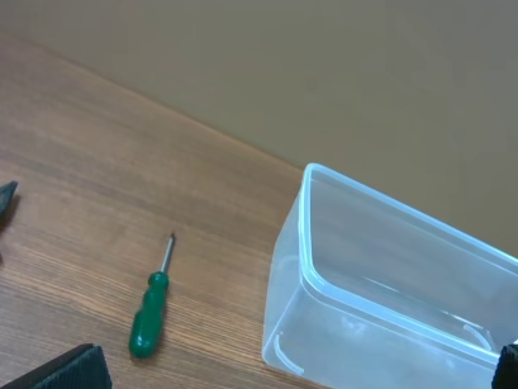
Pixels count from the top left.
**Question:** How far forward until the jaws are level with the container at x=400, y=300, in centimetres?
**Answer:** 29.2 centimetres

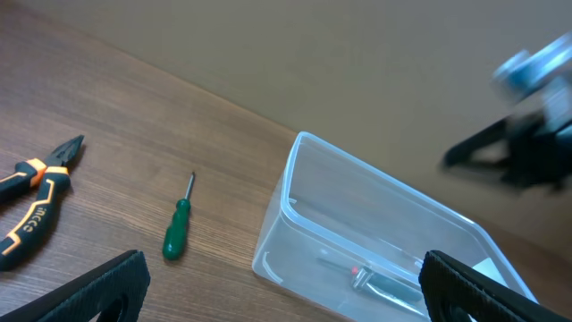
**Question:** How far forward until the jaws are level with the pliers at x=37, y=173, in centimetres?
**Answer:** 15.2 centimetres

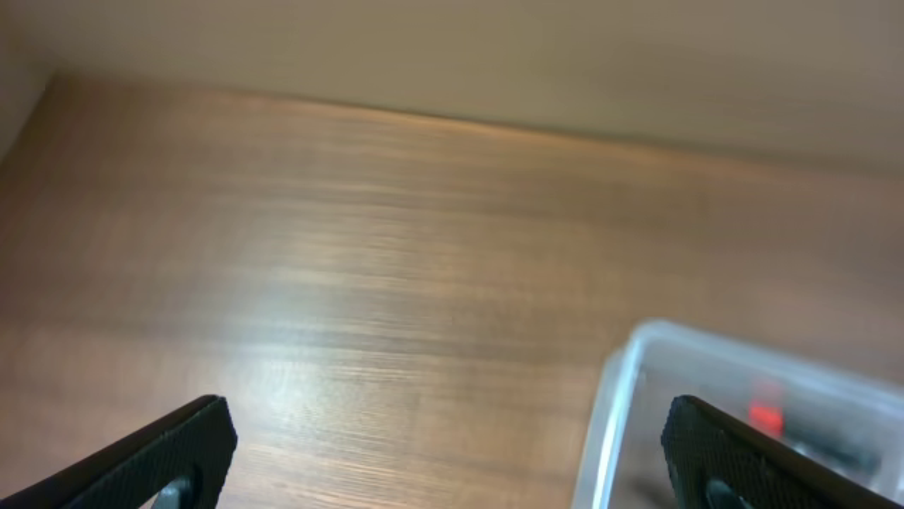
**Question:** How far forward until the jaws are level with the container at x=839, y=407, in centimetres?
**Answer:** 21.4 centimetres

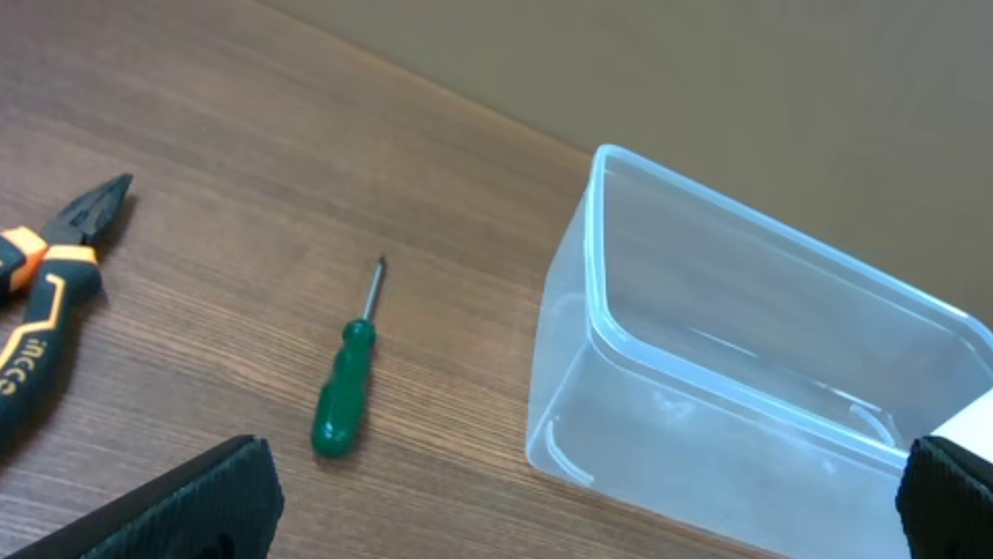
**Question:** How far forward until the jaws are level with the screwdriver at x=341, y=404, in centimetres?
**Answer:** 14.1 centimetres

